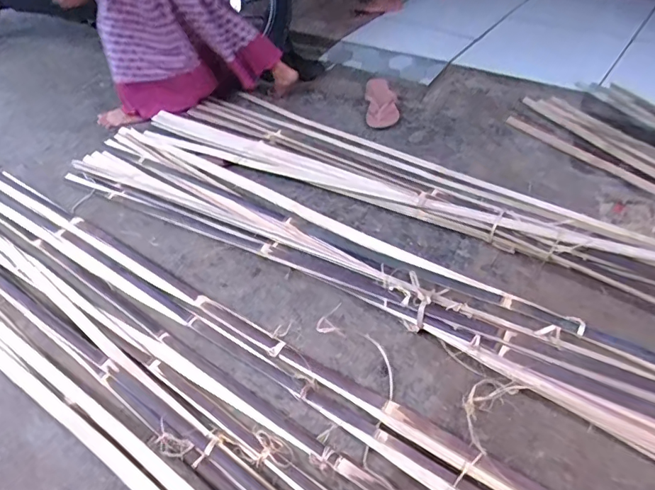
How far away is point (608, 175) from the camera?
1.07 metres

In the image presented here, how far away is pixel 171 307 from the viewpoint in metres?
0.86

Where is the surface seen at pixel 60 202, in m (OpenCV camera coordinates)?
(-0.628, -0.099, 1.125)

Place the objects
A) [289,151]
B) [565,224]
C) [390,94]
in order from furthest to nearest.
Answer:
[390,94], [289,151], [565,224]

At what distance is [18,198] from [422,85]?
1.15m

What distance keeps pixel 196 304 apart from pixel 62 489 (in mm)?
335

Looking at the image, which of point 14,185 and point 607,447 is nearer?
point 607,447

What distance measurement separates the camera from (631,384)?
2.157 feet

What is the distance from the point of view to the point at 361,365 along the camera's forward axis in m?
0.77

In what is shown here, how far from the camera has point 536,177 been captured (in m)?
1.09

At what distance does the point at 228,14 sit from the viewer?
1242 millimetres

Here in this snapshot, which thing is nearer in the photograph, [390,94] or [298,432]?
[298,432]

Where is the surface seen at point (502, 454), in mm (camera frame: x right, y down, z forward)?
(240, 288, 656)

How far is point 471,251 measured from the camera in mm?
950

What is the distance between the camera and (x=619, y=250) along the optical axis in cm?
83.1

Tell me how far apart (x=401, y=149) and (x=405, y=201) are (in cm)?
24.9

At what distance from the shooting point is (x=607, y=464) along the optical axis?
637 mm

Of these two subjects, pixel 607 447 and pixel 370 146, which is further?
pixel 370 146

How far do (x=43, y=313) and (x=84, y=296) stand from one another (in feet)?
0.23

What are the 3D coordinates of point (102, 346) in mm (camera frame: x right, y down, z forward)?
(-377, 170, 801)

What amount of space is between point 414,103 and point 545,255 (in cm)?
68.9

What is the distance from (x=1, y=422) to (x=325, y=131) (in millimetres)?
930

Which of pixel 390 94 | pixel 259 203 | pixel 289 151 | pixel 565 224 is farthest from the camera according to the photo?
pixel 390 94
